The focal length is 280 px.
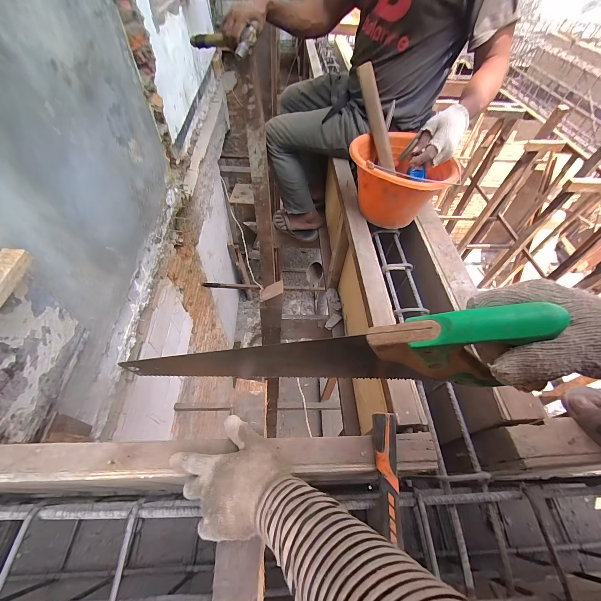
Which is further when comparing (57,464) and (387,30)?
(387,30)

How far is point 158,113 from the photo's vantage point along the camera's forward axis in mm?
1534

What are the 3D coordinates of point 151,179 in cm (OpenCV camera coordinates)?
(-78.3, -63.9, 147.8)

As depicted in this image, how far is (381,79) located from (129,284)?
1.215 m

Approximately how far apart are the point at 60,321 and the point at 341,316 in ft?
2.884

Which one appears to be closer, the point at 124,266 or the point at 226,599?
the point at 226,599

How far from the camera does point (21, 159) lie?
28.05 inches

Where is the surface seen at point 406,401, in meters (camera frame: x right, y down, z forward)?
(0.186, 0.177, 0.492)

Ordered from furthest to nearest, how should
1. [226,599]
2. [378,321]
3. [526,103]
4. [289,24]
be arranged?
[526,103]
[289,24]
[378,321]
[226,599]

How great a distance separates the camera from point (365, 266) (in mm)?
669

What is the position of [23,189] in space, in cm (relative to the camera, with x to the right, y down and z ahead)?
(-71.0, -28.4, 71.9)

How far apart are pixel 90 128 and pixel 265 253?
815 millimetres

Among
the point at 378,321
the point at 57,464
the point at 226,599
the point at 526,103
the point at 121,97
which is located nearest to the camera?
the point at 226,599

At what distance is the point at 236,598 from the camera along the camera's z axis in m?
0.327

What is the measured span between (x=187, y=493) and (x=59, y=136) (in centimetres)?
106.0

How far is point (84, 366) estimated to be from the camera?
955 millimetres

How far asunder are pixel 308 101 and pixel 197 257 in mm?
1649

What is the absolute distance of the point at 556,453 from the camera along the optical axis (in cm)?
45.1

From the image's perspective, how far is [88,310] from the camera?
97.0 centimetres

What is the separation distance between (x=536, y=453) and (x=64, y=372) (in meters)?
1.168

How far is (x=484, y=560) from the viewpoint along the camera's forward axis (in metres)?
0.636

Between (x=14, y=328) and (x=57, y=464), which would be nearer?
(x=57, y=464)

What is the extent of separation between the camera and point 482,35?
0.600 m
